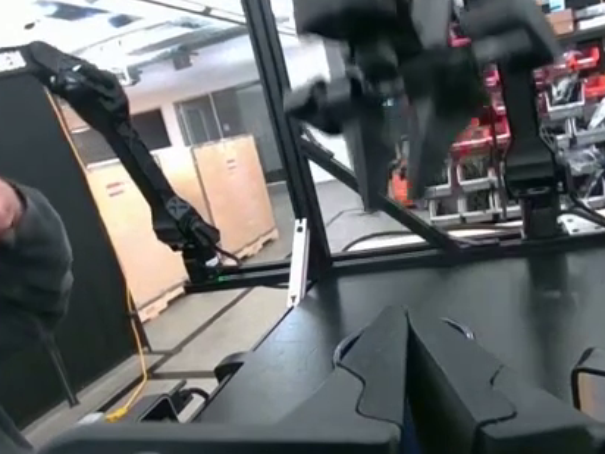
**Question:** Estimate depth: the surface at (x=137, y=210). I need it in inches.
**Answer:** 128.6 in

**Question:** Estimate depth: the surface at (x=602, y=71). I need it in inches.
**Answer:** 67.7 in

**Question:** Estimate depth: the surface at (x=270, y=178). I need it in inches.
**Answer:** 153.1 in

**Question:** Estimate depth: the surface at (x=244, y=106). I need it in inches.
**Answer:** 187.8 in

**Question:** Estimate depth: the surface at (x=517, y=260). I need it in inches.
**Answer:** 25.3 in

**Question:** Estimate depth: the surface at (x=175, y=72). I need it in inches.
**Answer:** 188.1 in

